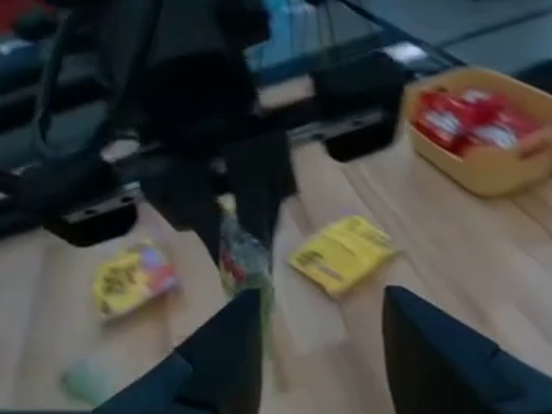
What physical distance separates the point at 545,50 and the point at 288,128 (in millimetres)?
2753

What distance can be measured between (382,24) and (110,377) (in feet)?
10.954

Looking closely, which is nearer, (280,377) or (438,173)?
(280,377)

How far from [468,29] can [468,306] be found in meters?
2.993

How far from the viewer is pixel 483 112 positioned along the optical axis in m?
0.480

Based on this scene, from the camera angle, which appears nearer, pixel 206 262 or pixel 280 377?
pixel 280 377

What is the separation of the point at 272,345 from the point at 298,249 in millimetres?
103

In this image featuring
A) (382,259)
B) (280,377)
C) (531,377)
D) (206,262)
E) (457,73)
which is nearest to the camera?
(531,377)

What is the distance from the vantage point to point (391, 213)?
46.5 cm

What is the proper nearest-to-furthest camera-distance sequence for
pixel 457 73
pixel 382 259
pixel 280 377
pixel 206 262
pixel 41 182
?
pixel 41 182 < pixel 280 377 < pixel 382 259 < pixel 206 262 < pixel 457 73

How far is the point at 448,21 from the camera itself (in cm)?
310.4

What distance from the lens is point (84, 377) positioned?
384 mm

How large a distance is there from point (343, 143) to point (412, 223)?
8.21 inches

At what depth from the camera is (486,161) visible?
434 millimetres

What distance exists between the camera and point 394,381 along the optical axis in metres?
0.091

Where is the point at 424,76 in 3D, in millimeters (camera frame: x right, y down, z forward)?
(190, -167, 636)

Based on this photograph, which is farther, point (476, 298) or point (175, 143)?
point (476, 298)

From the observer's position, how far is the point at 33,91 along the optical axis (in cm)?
83.4

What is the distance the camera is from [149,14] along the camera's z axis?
182mm

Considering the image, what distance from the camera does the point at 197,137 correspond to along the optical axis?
230 mm

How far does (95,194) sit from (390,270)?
0.255 m

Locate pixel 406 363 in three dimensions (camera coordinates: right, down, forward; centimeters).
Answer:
(2.3, 2.7, 8.5)

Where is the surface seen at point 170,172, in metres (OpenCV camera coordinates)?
(-0.047, -0.015, 0.220)
